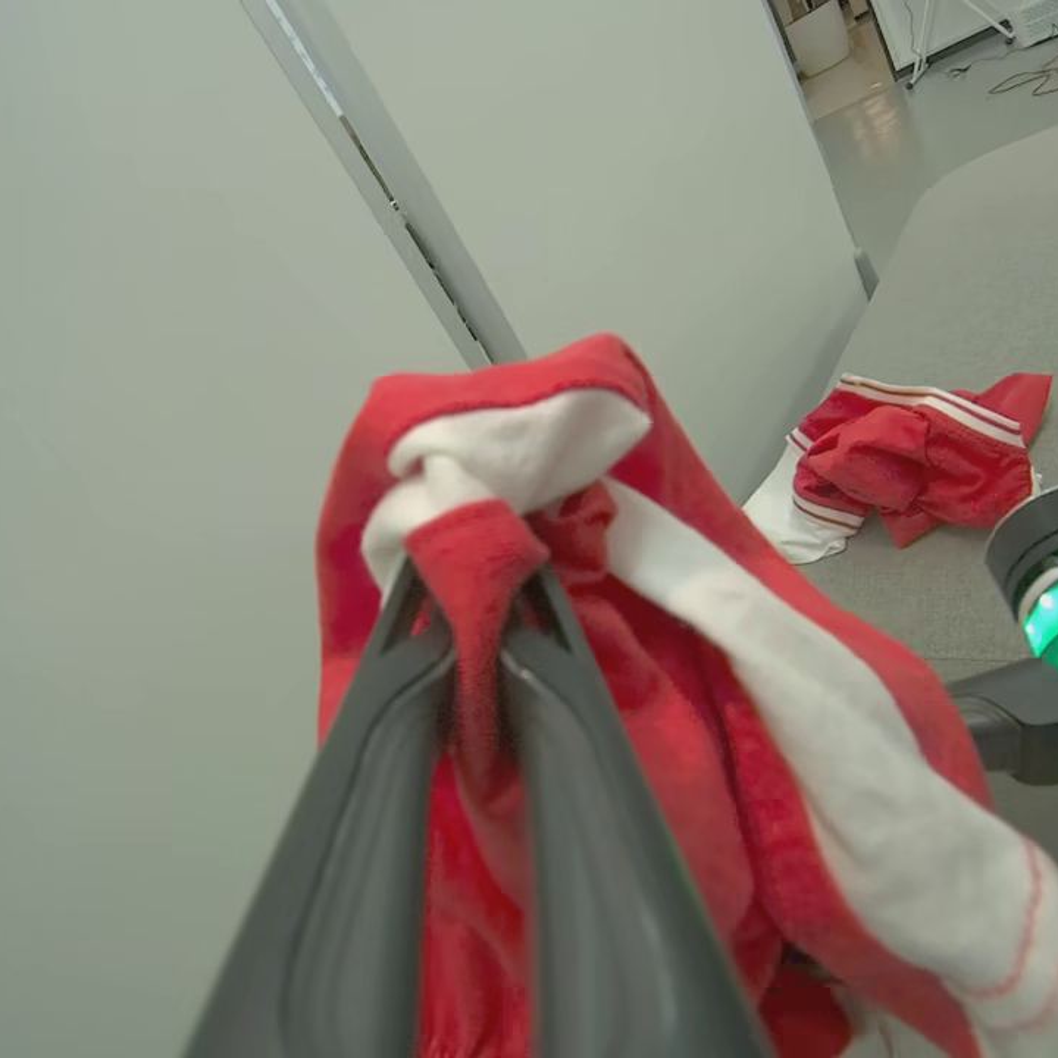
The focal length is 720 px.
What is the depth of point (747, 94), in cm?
116.3
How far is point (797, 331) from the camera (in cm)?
121.4
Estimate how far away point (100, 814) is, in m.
0.512
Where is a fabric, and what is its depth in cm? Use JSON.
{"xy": [907, 453], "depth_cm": 49.5}
